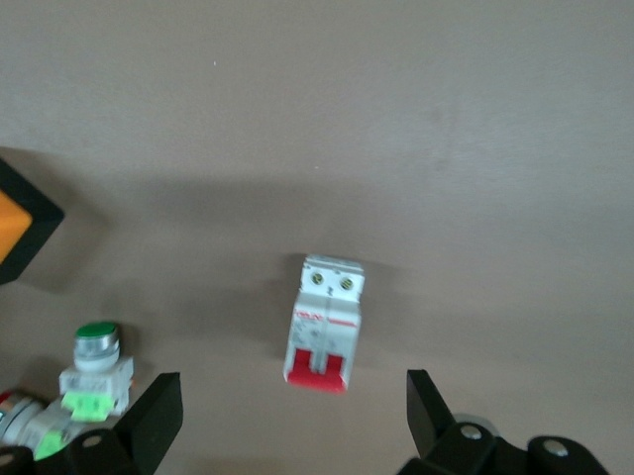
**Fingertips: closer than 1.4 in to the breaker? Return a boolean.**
false

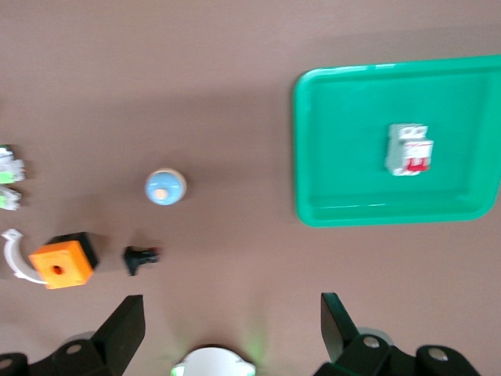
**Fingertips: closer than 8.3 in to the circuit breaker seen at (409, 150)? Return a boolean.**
false

